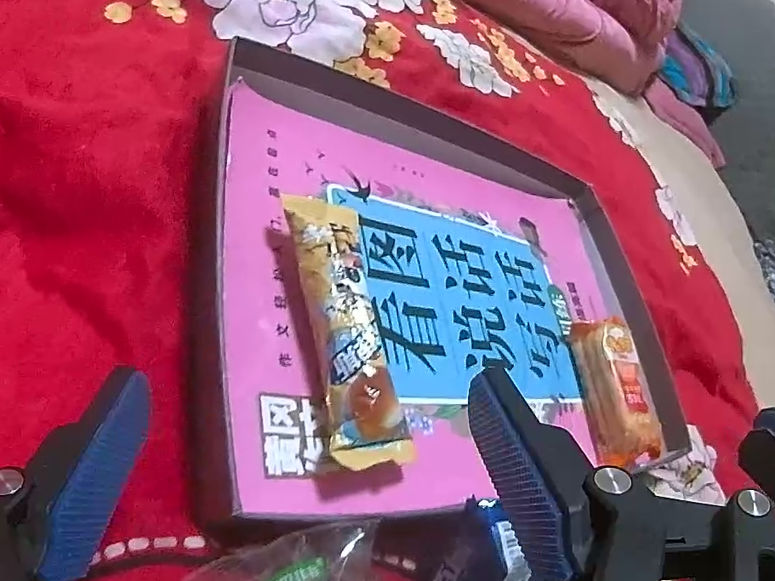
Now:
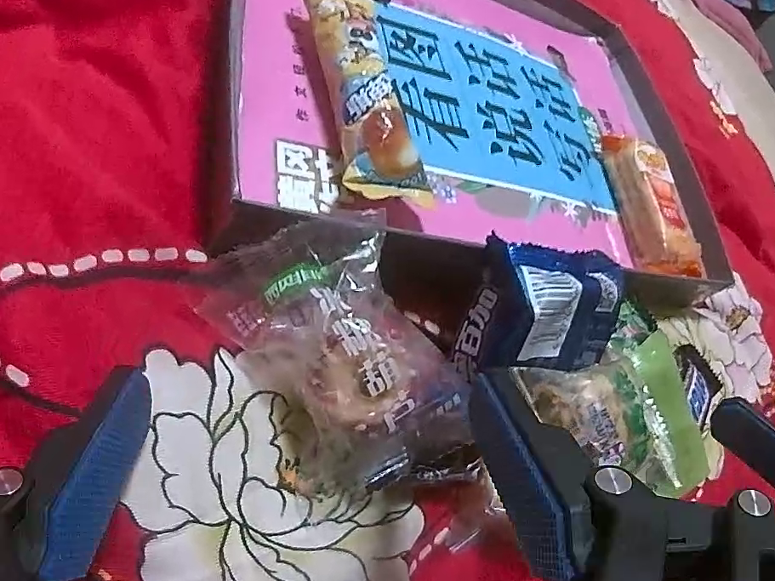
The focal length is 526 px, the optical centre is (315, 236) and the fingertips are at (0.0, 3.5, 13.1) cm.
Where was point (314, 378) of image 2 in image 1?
out of view
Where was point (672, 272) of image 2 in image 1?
[633, 459]
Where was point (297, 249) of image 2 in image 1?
[294, 546]
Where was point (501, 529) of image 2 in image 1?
out of view
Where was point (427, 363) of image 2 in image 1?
out of view
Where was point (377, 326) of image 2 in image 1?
out of view
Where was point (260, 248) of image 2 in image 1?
[259, 551]
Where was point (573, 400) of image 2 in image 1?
out of view
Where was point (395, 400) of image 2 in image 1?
out of view
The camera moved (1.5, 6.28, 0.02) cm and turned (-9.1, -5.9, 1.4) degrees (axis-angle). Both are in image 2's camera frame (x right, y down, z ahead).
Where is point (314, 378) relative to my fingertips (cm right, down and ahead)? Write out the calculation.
In image 1: out of view, so can't triangulate
Depth by eye ≈ 12.9 cm
Right of the camera = (x - centre x) × depth / focal length = (314 - 315) × 12.9 / 526 = 0.0 cm
Down from the camera = (y - centre y) × depth / focal length = (378 - 236) × 12.9 / 526 = 3.5 cm
Offset = (right, down, depth) - fingertips = (0.0, 3.5, 12.9) - (0.0, 3.5, 13.1) = (0.0, 0.0, -0.2) cm
Would the fingertips close on that exact spot? yes
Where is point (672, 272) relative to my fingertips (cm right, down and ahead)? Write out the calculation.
In image 1: (633, 459)
Lens distortion: too large to triangulate
Depth by eye ≈ 23.2 cm
Right of the camera ≈ 19.0 cm
Down from the camera ≈ 1.9 cm
Offset = (right, down, depth) - fingertips = (19.0, 1.9, 23.2) - (0.0, 3.5, 13.1) = (19.0, -1.6, 10.1) cm
Would the fingertips close on that exact spot? no
